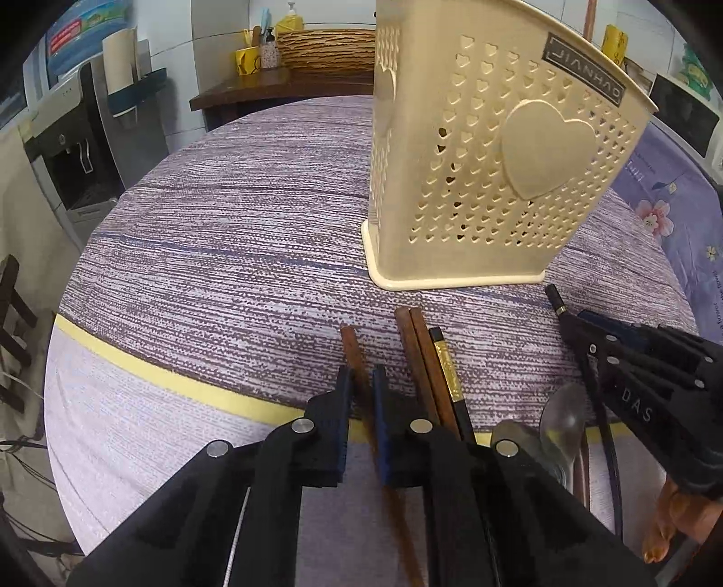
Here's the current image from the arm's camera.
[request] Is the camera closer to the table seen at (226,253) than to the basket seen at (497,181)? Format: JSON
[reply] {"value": false}
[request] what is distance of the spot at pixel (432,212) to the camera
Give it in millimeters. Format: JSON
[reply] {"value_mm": 117}
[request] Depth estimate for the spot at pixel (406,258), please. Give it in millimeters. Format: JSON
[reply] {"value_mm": 142}
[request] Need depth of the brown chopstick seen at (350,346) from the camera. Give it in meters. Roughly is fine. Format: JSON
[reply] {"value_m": 0.14}
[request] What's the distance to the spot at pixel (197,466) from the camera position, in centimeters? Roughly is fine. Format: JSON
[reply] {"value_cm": 5}
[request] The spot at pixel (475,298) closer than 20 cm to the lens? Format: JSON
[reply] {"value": true}
